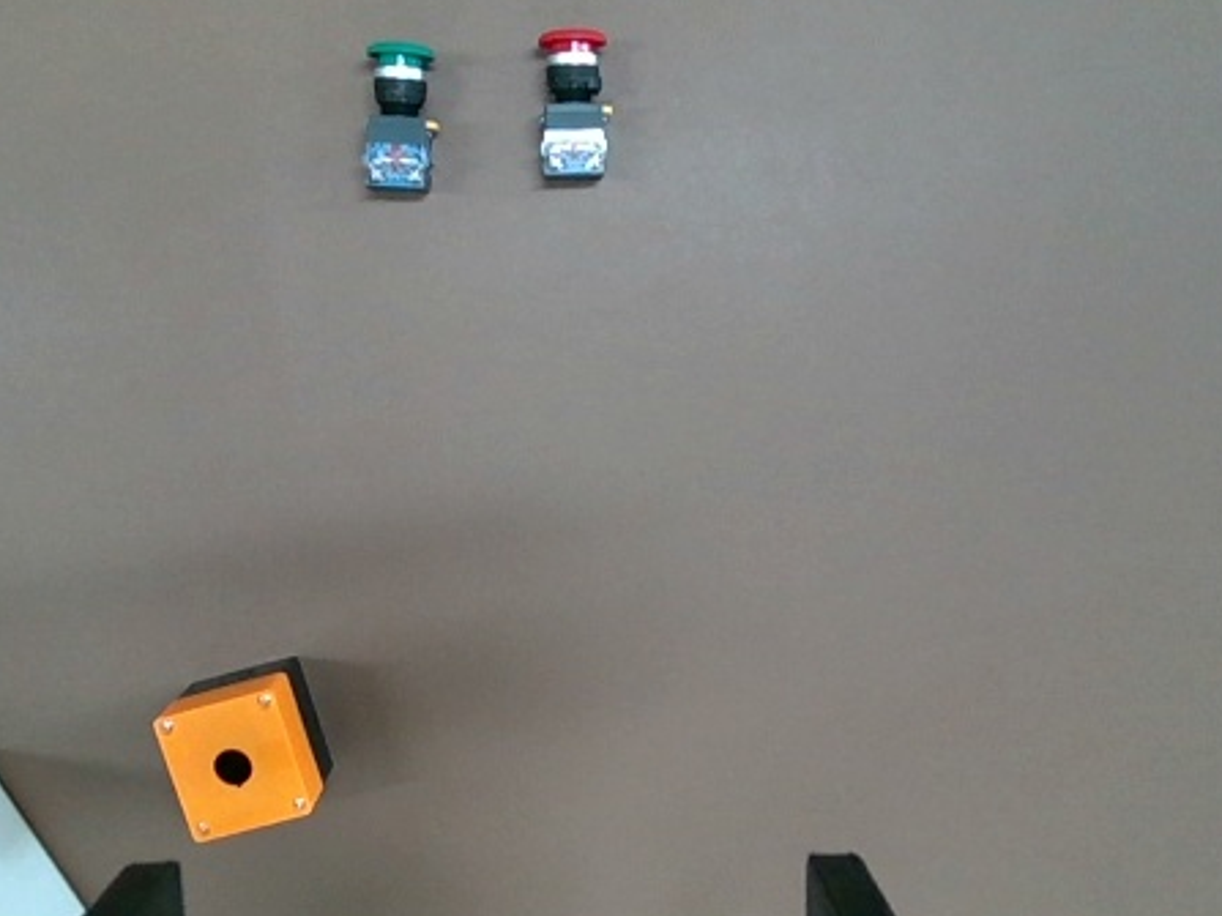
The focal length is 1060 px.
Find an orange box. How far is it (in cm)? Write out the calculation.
Position in the image: (241, 739)
Edge pixels: (170, 772), (320, 729)
Apparent size = √((320 − 170)² + (772 − 729)²) = 156 px
Real size ≈ 8.7 cm
Depth = focal length × real size / apparent size = 1060 × 8.7 / 156 = 59.1 cm
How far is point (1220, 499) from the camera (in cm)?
64.9
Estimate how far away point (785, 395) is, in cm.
63.6
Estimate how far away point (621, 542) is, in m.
0.65
